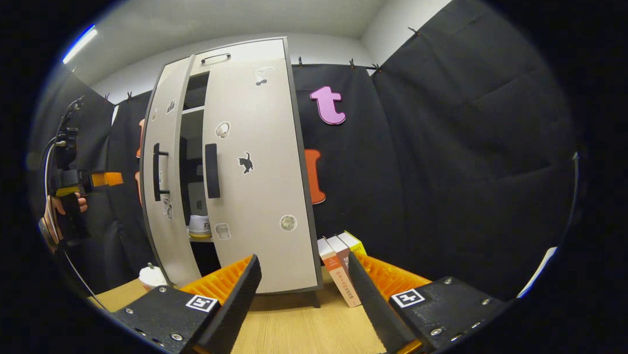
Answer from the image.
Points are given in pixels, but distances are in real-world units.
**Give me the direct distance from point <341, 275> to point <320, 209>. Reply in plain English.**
roughly 46.9 centimetres

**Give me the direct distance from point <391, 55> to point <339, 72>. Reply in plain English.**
roughly 40.7 centimetres

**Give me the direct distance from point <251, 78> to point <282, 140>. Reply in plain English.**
roughly 27.3 centimetres

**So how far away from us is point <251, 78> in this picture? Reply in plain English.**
Approximately 49.5 centimetres.

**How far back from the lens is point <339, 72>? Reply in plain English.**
Depth: 106.8 centimetres.

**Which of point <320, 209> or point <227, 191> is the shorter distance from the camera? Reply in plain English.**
Point <227, 191>.

